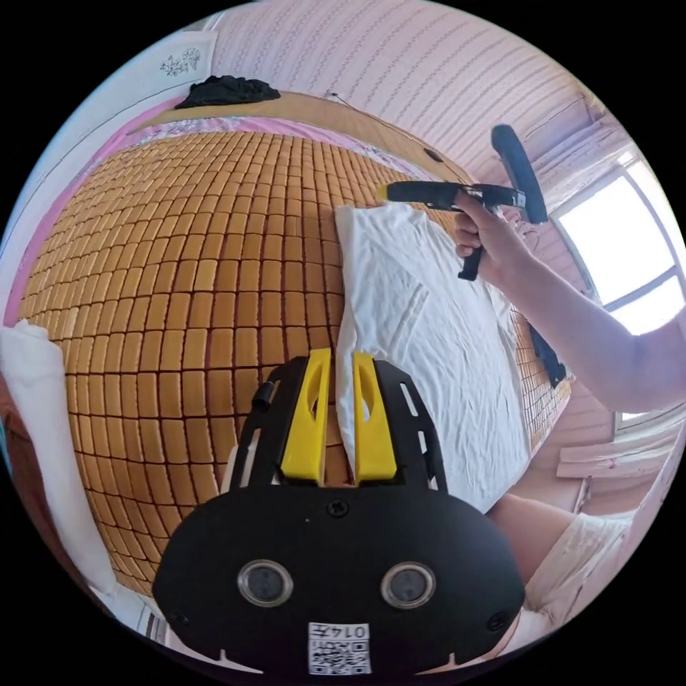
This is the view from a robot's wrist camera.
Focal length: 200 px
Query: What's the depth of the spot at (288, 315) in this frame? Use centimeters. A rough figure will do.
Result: 20 cm.
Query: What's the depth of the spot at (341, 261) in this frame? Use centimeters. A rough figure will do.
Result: 25 cm.
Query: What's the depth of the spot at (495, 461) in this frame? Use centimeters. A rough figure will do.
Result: 27 cm.
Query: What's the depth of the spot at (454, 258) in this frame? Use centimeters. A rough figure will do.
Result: 38 cm.
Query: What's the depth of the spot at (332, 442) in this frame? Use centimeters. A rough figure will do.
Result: 18 cm.
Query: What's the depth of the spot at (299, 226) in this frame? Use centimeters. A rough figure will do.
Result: 23 cm.
